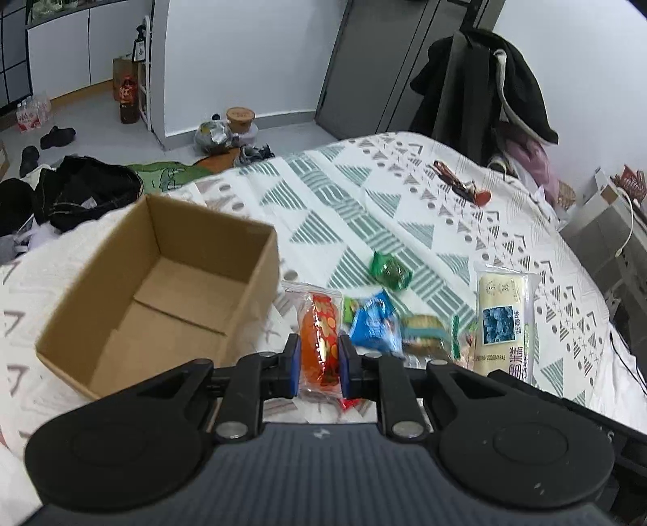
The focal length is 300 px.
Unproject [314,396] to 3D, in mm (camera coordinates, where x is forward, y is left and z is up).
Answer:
(279, 6, -126)

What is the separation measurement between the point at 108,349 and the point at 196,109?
1292mm

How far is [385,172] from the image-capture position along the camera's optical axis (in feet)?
1.87

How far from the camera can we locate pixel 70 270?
284 mm

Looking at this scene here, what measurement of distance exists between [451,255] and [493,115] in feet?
2.34

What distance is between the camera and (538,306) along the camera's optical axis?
42.7cm

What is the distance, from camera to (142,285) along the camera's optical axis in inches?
12.16

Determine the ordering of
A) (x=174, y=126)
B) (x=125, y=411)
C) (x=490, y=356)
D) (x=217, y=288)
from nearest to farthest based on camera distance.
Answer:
(x=125, y=411)
(x=490, y=356)
(x=217, y=288)
(x=174, y=126)

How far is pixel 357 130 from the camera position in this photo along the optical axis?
4.998 ft

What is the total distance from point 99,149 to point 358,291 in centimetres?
152.1

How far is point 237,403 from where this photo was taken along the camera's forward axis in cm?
7.0

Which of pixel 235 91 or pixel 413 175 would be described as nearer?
pixel 413 175

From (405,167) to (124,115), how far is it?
5.155 ft

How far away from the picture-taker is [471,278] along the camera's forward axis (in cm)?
43.4

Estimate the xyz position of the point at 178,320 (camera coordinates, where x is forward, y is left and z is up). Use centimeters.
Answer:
(29.9, 15.4, -5.6)

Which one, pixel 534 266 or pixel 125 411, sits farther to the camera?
pixel 534 266

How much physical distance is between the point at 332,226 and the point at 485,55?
2.008 feet

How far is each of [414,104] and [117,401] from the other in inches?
58.11

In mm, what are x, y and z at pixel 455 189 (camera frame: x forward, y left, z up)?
(599, -298, 174)

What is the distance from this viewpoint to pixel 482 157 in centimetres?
69.0

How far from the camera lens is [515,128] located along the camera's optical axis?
0.72 meters

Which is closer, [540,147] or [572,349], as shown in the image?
[572,349]

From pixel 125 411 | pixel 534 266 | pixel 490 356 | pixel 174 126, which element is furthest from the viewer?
pixel 174 126
